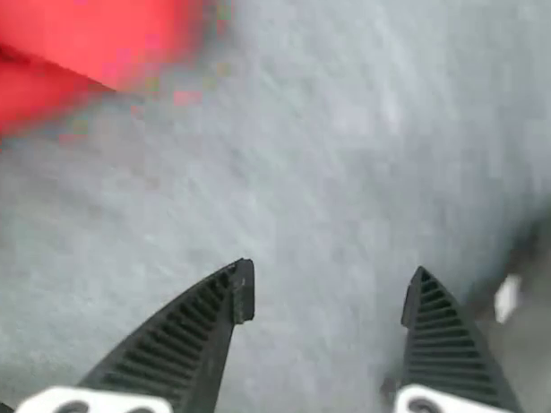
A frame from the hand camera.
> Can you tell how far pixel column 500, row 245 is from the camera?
about 9.4 inches
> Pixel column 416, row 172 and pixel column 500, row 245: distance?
about 2.8 inches
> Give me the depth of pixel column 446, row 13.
about 7.9 inches
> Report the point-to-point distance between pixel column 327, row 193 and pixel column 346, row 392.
about 5.2 inches
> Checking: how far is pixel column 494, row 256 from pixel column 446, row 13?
about 5.5 inches
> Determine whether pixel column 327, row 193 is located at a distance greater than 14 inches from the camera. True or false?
false
